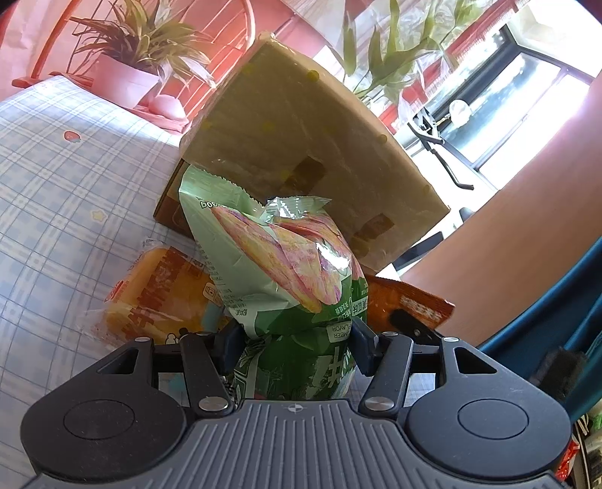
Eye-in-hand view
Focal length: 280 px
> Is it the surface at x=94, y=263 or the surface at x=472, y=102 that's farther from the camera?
The surface at x=472, y=102
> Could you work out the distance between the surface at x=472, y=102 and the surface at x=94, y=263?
2.335 m
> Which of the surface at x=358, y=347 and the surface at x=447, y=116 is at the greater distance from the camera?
The surface at x=447, y=116
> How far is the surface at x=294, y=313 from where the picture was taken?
0.109 m
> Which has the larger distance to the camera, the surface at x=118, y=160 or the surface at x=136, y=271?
The surface at x=118, y=160
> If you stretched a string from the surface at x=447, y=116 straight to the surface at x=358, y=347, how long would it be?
2.072 m
